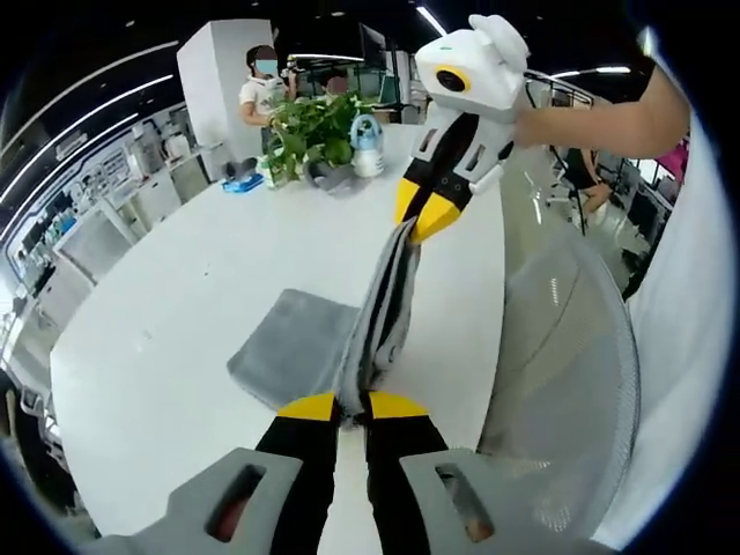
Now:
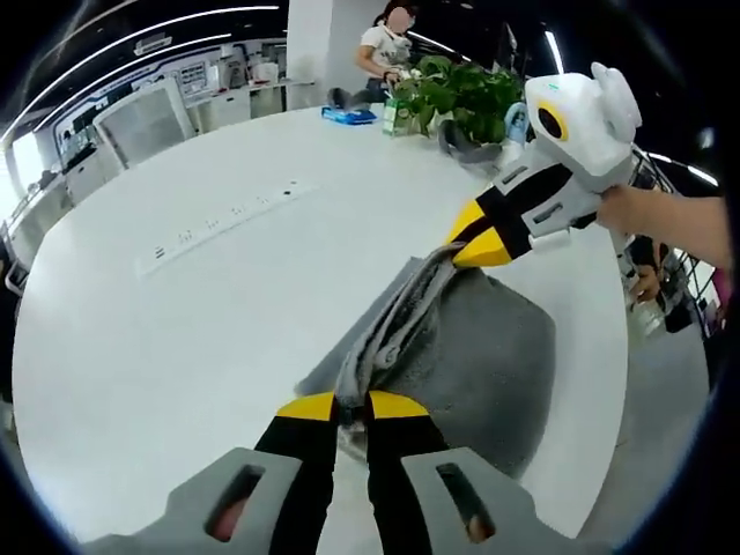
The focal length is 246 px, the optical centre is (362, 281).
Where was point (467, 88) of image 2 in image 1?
[312, 128]
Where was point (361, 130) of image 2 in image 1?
[252, 193]
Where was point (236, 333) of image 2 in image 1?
[198, 357]
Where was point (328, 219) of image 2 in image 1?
[231, 281]
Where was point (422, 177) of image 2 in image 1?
[291, 221]
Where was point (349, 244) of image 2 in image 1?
[243, 292]
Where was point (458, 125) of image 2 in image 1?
[316, 161]
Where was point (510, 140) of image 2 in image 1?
[362, 151]
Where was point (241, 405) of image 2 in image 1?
[205, 388]
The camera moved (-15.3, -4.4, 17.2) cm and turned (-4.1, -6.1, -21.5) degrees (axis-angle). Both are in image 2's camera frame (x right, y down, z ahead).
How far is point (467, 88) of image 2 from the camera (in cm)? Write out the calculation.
In image 1: (312, 128)
Lens distortion: too large to triangulate
Depth by eye ≈ 40.2 cm
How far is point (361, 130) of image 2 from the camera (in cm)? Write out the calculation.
In image 1: (252, 193)
Lens distortion: too large to triangulate
Depth by eye ≈ 59.2 cm
